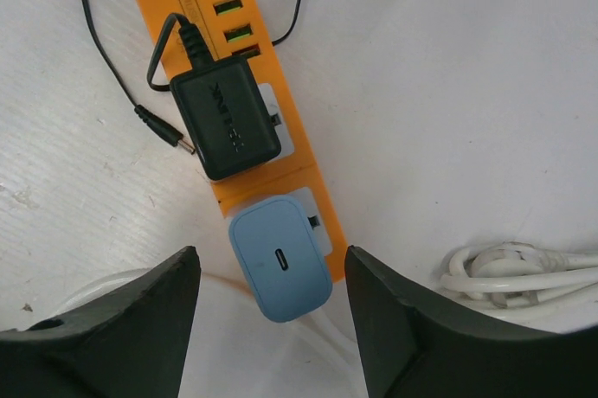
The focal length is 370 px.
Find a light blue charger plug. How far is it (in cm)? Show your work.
Position in the image: (279, 254)
Opposite edges: (257, 203), (304, 313)
Apparent span = √((304 - 257)² + (313 - 203)²) = 120 px
Physical span ≈ 4.0 cm
Distance = focal length · physical span / apparent span = 370 · 4.0 / 120 = 12.3 cm
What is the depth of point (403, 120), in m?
0.211
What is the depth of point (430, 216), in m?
0.214
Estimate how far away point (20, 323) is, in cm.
17.8
